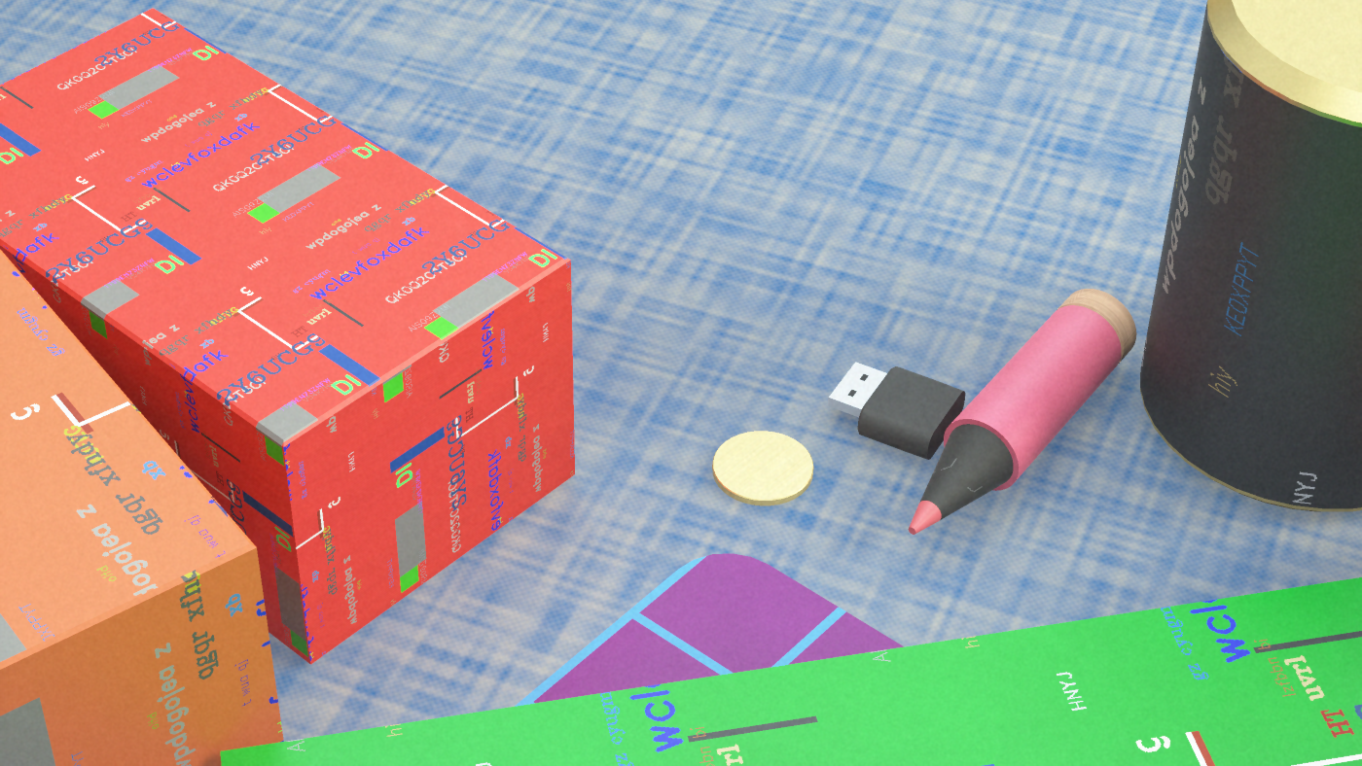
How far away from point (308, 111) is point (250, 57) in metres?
0.133

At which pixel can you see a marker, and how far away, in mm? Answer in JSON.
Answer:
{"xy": [1027, 402], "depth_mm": 550}

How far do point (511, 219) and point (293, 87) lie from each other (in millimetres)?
83

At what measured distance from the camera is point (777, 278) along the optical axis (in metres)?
0.610

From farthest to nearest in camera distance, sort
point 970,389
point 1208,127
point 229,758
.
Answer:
1. point 970,389
2. point 1208,127
3. point 229,758

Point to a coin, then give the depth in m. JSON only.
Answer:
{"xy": [763, 468], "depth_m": 0.557}

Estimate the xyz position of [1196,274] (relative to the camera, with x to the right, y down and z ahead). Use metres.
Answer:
(0.109, -0.023, 0.530)

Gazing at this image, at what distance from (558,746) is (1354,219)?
187 mm

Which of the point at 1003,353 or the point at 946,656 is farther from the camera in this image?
the point at 1003,353

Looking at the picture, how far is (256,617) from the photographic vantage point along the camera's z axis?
0.449 m

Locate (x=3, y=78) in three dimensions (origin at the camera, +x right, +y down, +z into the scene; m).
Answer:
(-0.181, -0.081, 0.668)

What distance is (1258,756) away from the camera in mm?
464

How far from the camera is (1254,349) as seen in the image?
0.525 m

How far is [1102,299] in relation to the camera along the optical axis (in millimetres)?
576

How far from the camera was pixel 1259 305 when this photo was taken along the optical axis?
0.518 metres

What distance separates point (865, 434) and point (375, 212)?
0.401ft

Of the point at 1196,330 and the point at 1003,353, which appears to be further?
the point at 1003,353

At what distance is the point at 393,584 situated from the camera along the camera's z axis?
522 millimetres

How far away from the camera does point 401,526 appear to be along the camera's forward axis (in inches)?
20.24
